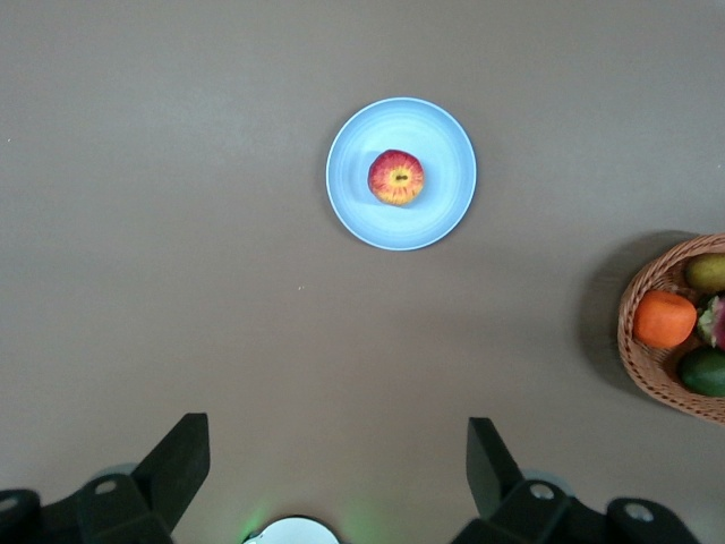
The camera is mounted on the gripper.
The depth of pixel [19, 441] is 706 mm.
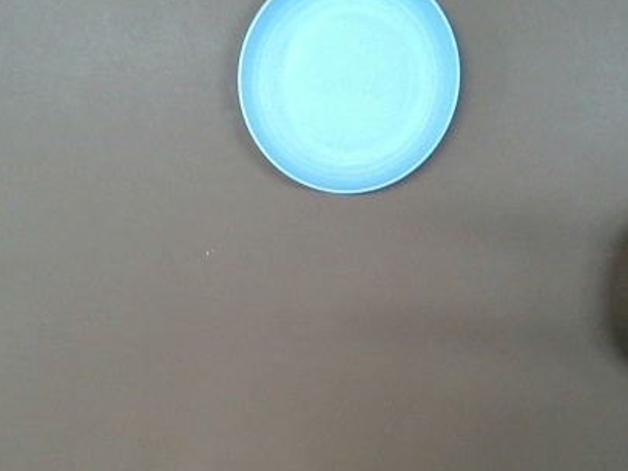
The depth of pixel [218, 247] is 609 mm.
